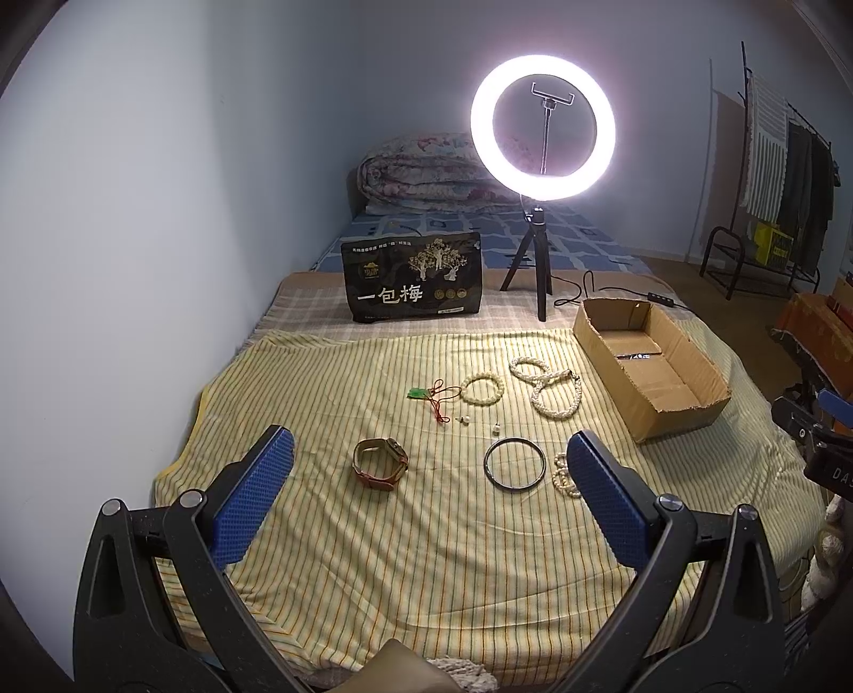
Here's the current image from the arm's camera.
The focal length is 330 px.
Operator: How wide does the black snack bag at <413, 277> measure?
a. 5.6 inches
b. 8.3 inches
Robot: a
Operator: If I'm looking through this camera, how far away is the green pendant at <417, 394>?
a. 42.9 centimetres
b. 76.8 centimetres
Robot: a
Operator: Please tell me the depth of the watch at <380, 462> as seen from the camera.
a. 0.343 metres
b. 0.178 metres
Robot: a
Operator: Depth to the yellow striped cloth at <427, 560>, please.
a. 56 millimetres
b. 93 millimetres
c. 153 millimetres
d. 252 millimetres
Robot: d
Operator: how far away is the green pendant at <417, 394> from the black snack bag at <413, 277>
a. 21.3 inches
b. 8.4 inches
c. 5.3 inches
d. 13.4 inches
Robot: b
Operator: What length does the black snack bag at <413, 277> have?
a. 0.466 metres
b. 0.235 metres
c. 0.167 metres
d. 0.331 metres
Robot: b
